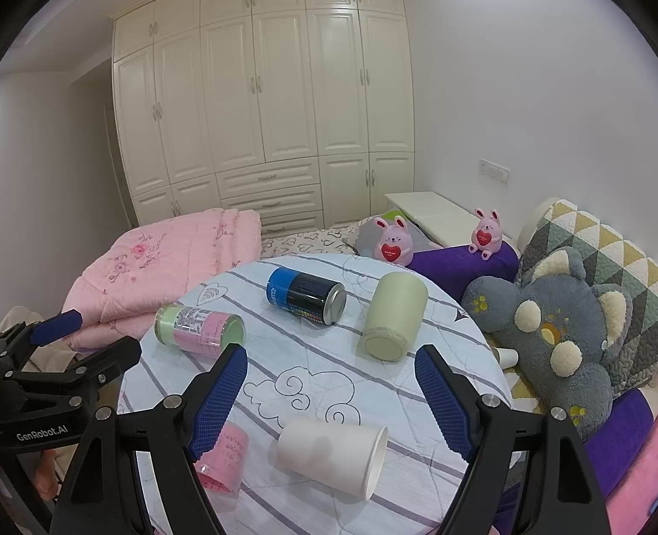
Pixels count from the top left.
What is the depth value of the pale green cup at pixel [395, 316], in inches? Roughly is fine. Approximately 12 inches.
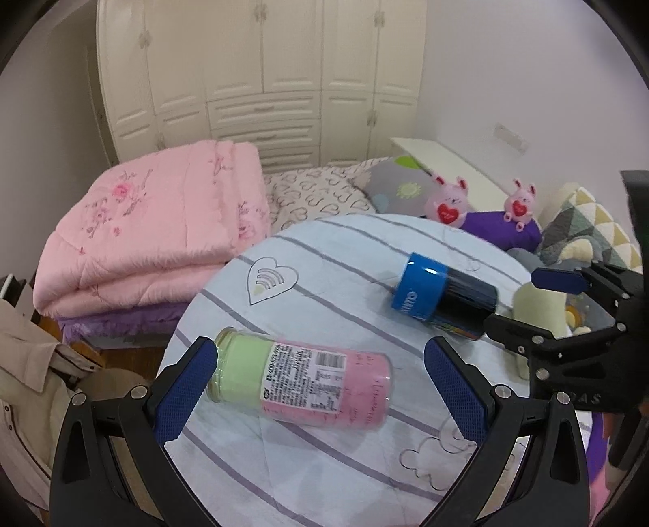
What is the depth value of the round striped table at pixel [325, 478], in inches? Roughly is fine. Approximately 6 inches.
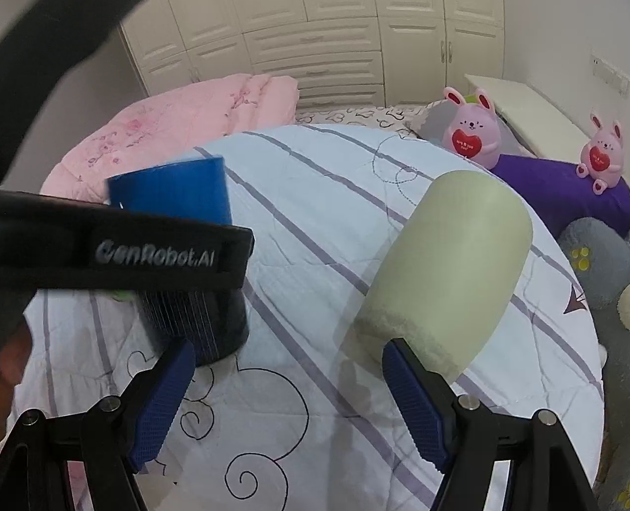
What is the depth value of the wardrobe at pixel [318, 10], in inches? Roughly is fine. Approximately 51 inches.
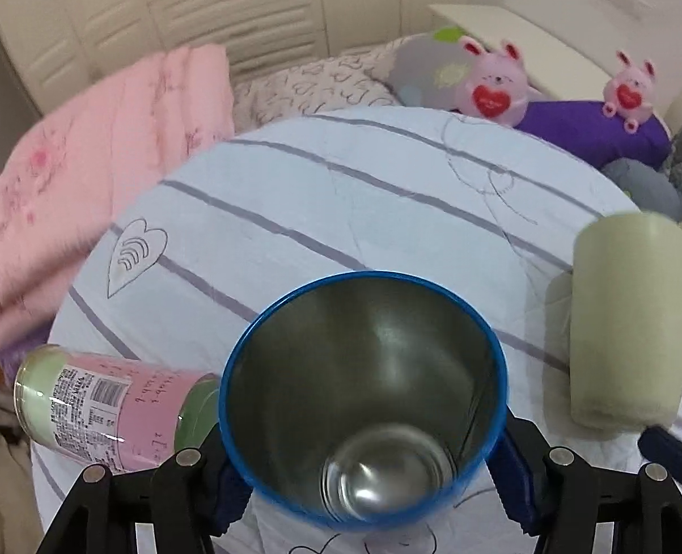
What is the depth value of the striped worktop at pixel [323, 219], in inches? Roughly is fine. Approximately 9 inches.
